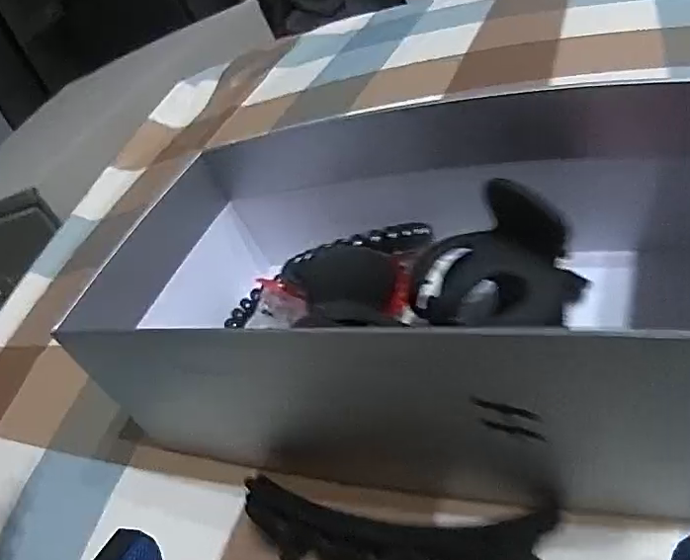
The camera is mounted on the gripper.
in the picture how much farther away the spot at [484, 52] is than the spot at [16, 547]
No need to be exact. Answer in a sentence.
It's 164 millimetres deeper.

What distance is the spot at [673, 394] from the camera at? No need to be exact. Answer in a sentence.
I'd say 91 millimetres.

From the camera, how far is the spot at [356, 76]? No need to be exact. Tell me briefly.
Close to 425 millimetres.

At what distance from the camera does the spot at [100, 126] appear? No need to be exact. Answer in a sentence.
The depth is 487 millimetres.

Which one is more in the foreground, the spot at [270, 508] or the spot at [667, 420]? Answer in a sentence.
The spot at [667, 420] is nearer.

